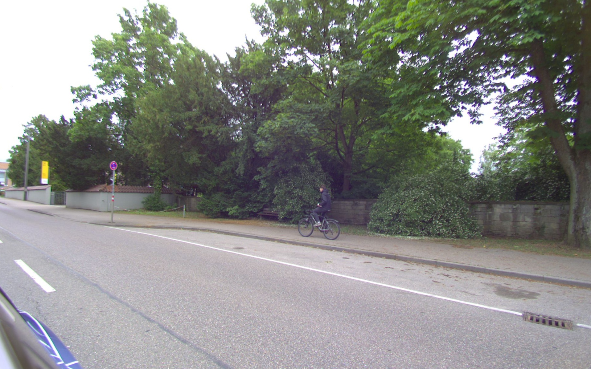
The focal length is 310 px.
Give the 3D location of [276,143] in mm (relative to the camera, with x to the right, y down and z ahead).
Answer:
(-831, -1688, 13146)

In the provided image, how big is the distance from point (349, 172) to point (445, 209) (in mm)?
6547

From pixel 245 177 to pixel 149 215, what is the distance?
7789mm

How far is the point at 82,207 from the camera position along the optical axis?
82.4ft

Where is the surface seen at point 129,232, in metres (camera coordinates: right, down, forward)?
(-6.58, 1.85, 12.11)

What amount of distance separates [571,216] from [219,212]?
15.7 meters

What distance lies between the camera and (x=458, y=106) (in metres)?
11.1

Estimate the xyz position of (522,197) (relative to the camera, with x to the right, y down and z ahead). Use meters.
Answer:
(9.43, 0.52, 12.93)

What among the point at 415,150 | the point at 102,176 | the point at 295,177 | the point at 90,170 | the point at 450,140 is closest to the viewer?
the point at 295,177

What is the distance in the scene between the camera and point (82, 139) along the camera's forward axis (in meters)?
22.2

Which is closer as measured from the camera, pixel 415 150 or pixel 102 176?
pixel 415 150

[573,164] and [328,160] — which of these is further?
[328,160]

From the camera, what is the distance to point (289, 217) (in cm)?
1530

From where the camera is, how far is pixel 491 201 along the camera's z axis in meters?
12.1

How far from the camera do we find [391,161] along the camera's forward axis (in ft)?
56.0

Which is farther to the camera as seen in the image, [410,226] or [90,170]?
[90,170]

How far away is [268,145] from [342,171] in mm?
5957

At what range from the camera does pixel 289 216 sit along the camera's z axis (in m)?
15.2

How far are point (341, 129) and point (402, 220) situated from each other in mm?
6943

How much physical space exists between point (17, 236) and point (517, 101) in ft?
65.2

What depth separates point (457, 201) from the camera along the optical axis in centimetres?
1147

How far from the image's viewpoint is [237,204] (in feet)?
58.2

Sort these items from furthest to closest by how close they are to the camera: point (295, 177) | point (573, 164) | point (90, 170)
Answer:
point (90, 170) → point (295, 177) → point (573, 164)
